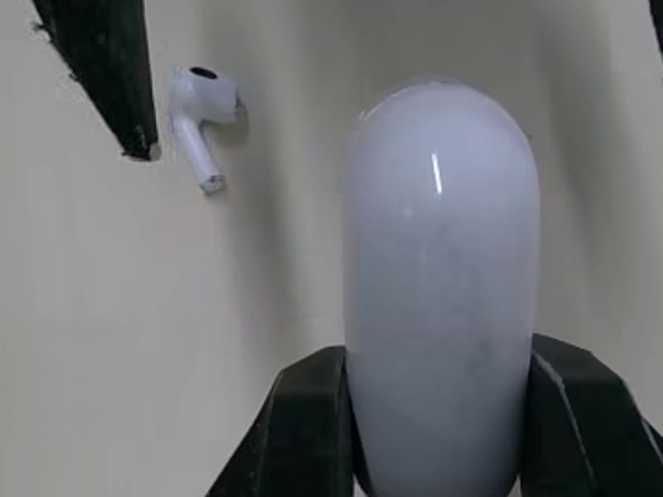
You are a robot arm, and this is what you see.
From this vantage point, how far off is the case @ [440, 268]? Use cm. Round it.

8 cm

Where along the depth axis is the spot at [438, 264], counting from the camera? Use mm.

75 mm

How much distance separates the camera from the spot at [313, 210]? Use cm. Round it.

18 cm

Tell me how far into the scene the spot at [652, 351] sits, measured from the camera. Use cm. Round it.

18 cm

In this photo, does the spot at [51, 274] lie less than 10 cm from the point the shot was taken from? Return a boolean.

false

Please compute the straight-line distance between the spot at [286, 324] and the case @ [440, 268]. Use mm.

105 mm

